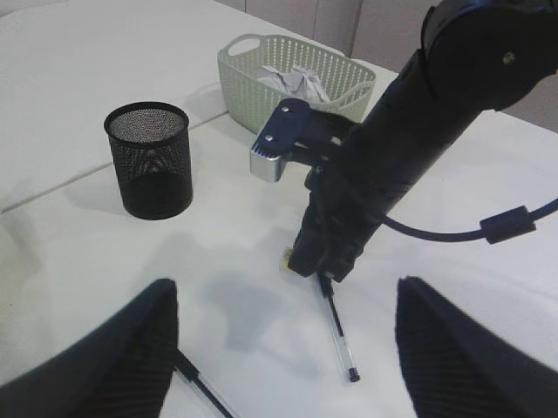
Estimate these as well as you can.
distance camera the point at (499, 235)
Measure in centimeters. Number only.
Answer: 28.4
Which of the two, the point at (361, 52) or the point at (547, 383), is further from the camera?
Answer: point at (361, 52)
Estimate the camera's range to the point at (272, 360). Measure in centimeters. Number only.
Answer: 36.2
Now find how far the point at (361, 52) is from the point at (499, 235). Measure in centimeters. Number only.
Answer: 189.2
Given the point at (407, 47) and the point at (84, 130), return the one farther from the camera.
Answer: point at (407, 47)
Give the depth of the point at (513, 44) relative to the camera. Measure in centimeters. Number only.
Answer: 21.7
